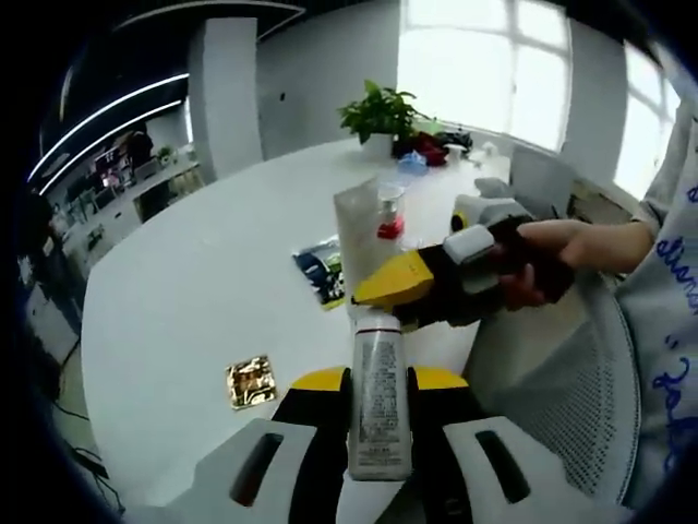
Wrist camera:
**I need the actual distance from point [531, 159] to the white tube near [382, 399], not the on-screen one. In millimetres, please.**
1621 millimetres

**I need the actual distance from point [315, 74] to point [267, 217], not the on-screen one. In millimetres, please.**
2671 millimetres

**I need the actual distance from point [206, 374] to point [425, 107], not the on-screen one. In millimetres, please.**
2466 millimetres

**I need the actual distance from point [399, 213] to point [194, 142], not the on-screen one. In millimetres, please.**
3038 millimetres

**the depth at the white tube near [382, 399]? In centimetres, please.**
9.2 centimetres

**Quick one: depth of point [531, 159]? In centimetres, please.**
110.2 centimetres

